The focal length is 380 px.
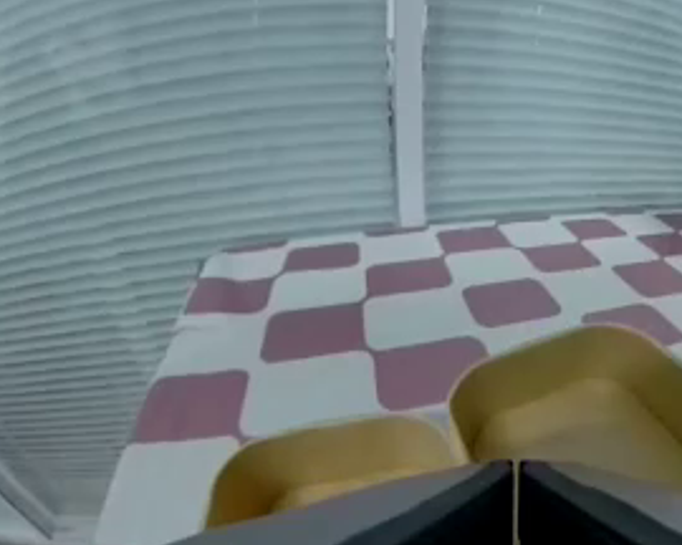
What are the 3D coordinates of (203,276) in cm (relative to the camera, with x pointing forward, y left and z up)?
(43.8, 14.8, -0.4)

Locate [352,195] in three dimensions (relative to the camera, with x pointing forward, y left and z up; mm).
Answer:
(498, -12, 98)

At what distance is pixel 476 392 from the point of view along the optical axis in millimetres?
170

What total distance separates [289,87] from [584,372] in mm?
427

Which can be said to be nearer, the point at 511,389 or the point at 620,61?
the point at 511,389

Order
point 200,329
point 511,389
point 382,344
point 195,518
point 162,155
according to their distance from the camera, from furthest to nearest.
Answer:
point 162,155
point 200,329
point 382,344
point 195,518
point 511,389

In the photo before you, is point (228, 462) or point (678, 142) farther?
point (678, 142)

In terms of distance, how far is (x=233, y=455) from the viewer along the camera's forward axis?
0.19 m

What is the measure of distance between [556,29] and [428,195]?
0.28 meters

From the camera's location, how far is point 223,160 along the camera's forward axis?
0.48m

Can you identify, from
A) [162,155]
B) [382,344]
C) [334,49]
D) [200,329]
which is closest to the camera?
[382,344]

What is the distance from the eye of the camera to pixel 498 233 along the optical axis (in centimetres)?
44.5

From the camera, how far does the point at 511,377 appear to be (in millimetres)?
170

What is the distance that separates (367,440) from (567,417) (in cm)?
10.3

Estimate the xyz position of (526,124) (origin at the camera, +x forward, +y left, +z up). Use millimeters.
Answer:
(450, -233, 205)

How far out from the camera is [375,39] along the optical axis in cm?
40.9

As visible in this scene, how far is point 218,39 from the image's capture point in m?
0.42

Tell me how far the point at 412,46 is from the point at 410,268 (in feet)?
0.81

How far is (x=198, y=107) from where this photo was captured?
454 mm

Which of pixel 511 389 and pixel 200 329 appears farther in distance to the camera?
pixel 200 329

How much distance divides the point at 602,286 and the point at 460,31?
0.35m

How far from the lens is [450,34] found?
0.41 metres

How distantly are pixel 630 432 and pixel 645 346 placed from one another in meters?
0.05
